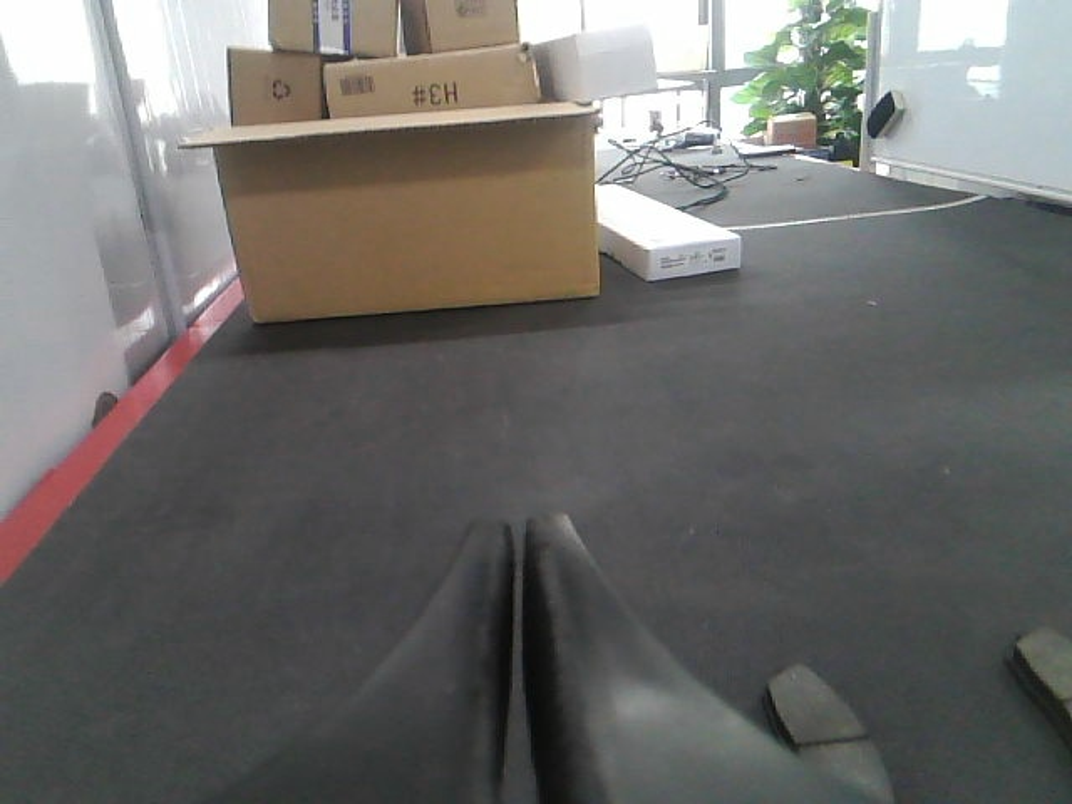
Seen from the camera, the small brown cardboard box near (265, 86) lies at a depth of 1020mm.
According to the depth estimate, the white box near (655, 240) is 1168mm from the camera.
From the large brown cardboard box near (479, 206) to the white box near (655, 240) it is 278mm.
